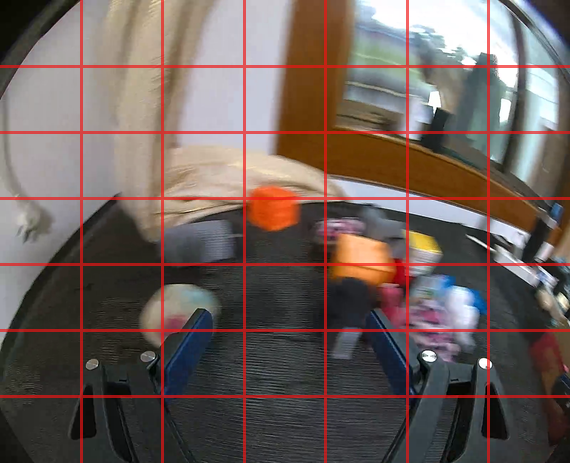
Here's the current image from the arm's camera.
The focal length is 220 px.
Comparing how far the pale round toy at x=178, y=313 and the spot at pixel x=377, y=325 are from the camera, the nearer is the spot at pixel x=377, y=325.
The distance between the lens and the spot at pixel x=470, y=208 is 0.46 m.
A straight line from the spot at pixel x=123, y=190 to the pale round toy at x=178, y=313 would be 0.20 m long.
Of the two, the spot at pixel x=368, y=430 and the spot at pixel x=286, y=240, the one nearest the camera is the spot at pixel x=368, y=430.
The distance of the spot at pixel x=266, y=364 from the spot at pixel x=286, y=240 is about 0.19 m.
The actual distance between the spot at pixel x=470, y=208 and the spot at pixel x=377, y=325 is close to 0.62 m.
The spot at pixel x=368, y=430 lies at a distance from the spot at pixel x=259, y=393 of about 0.10 m.
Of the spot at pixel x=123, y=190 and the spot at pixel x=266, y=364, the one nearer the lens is the spot at pixel x=266, y=364.
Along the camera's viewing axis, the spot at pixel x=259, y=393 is 0.15 m out.
